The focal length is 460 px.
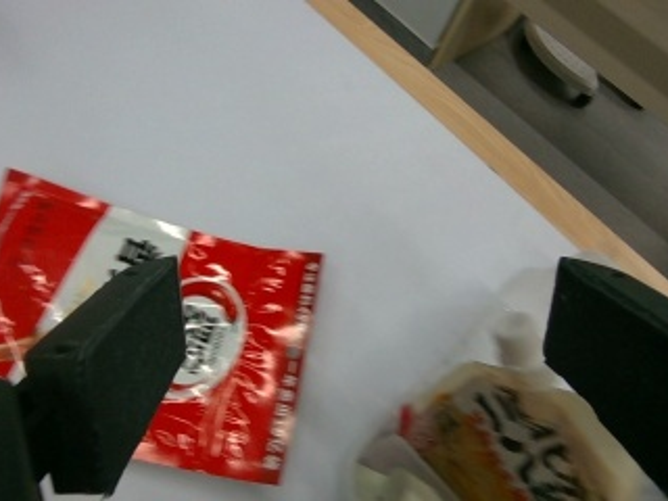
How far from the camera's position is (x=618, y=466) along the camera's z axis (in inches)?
6.87

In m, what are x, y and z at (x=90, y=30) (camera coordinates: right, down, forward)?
(-0.224, -0.203, 0.410)

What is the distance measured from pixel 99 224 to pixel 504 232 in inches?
13.41

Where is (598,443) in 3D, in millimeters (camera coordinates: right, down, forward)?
(103, 76, 178)

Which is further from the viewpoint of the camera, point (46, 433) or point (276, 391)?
point (276, 391)

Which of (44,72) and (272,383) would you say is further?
(44,72)

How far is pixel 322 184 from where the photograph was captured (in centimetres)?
39.3

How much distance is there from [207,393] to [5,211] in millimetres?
175

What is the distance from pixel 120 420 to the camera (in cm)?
7.0

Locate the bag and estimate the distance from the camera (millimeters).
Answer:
(243, 314), 304 millimeters

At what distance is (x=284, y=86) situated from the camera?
445mm

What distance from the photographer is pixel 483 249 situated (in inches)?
16.09

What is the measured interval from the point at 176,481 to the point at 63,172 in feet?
0.76

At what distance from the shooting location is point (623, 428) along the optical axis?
3.11 inches

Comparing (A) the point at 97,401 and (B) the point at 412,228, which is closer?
(A) the point at 97,401

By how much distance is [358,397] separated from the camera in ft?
1.01

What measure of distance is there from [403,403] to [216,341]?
135 millimetres

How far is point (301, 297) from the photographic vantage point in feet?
1.03
